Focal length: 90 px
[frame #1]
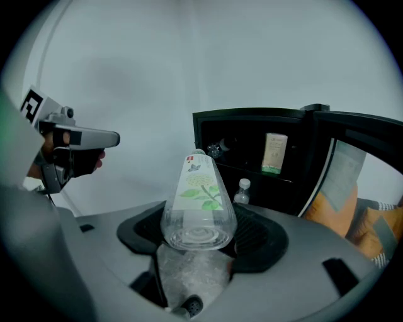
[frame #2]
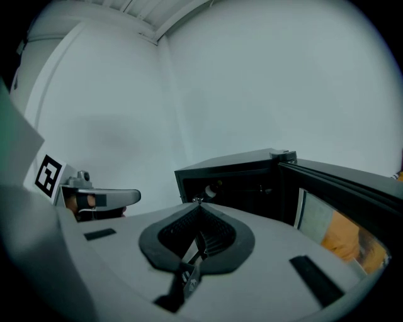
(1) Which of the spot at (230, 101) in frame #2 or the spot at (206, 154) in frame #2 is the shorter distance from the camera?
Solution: The spot at (230, 101) in frame #2.
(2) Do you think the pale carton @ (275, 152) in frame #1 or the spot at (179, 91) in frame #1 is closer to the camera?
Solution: The pale carton @ (275, 152) in frame #1.
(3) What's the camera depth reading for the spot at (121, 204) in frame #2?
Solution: About 11.5 cm.
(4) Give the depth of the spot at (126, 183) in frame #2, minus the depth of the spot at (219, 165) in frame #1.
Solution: 13.4 cm.
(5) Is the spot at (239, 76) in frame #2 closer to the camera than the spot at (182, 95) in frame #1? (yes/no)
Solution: Yes.
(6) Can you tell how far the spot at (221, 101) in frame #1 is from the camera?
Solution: About 56.7 cm.
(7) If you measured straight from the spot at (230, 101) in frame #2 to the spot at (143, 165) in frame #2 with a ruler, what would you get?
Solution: About 70.1 cm.
